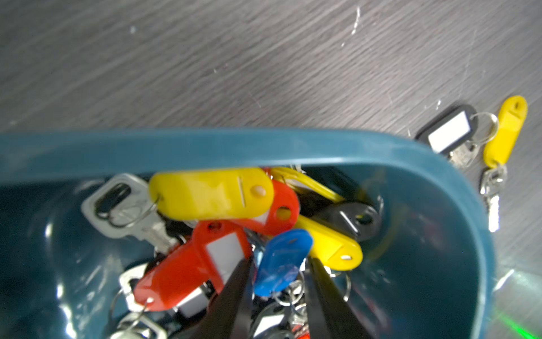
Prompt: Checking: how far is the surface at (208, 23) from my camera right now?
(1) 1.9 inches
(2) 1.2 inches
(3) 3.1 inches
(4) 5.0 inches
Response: (3)

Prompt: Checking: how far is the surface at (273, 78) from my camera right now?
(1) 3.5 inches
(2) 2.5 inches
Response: (1)

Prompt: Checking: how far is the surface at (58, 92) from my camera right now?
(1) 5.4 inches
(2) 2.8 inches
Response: (2)

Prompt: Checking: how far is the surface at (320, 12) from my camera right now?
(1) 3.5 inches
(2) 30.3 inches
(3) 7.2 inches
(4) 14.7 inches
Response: (1)

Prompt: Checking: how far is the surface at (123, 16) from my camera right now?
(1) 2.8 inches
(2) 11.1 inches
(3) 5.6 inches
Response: (1)

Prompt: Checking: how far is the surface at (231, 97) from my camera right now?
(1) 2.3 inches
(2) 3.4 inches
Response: (2)

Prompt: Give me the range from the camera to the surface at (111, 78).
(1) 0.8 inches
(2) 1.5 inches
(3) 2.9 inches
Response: (3)

